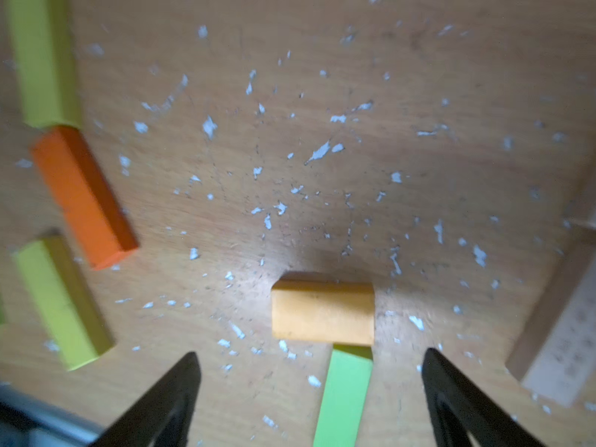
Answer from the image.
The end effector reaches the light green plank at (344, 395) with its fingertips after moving 2.2 cm right, 6.6 cm down and 2.8 cm forward.
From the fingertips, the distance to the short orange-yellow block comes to 4.8 cm.
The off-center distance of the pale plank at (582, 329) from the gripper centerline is 13.5 cm right.
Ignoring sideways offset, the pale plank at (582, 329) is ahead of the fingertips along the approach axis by 2.6 cm.
